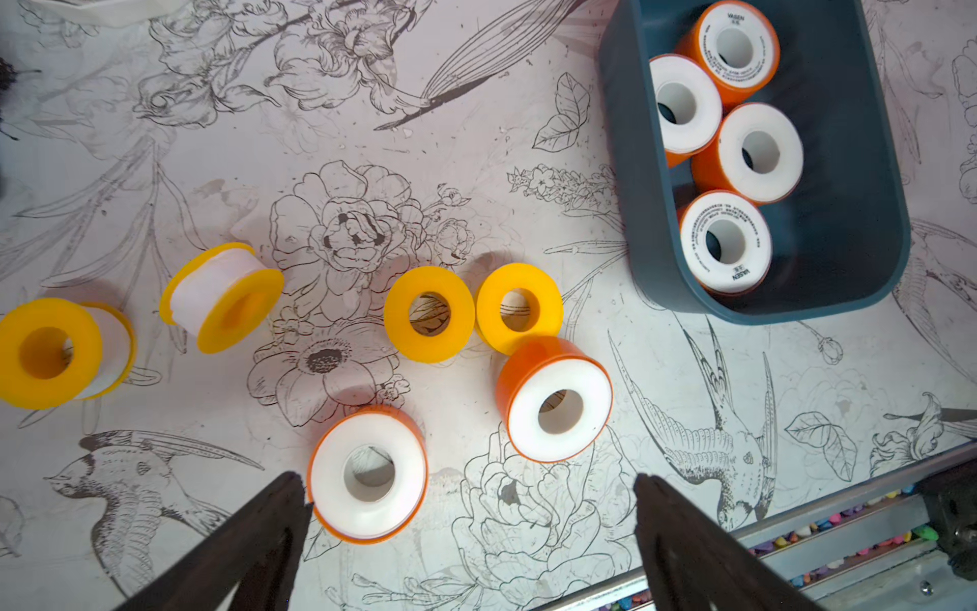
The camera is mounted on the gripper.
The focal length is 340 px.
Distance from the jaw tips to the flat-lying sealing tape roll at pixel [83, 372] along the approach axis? ~9.4 cm.
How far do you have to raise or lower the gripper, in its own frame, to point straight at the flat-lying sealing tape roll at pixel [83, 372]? Down: 3.4 cm.
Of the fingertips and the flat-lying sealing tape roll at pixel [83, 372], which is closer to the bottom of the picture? The fingertips.
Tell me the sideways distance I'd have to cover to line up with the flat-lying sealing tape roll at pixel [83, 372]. Left: 22.1 cm.
